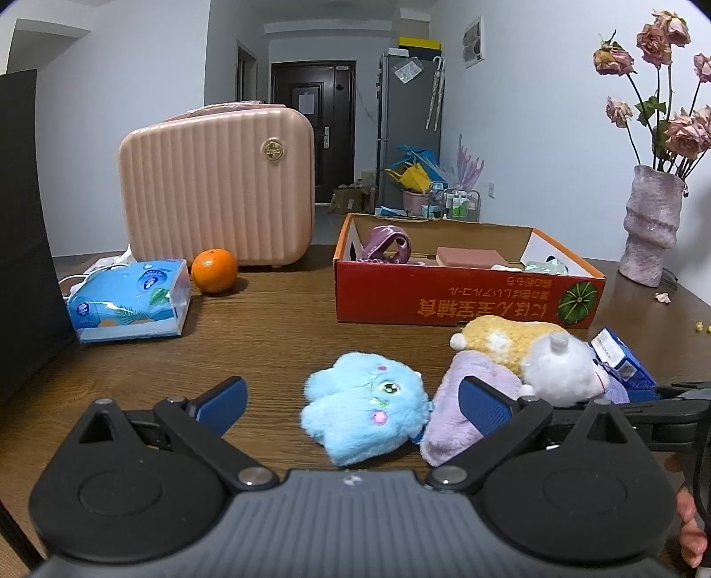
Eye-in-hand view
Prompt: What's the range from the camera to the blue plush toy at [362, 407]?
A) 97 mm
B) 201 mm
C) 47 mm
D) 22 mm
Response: B

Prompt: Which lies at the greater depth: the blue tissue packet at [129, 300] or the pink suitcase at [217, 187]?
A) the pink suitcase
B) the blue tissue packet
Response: A

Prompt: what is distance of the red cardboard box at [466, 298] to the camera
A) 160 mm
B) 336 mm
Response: B

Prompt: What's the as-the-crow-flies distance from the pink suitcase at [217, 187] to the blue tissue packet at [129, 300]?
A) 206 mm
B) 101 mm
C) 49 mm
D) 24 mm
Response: A

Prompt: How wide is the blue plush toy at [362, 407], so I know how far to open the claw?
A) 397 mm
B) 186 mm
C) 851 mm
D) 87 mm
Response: D

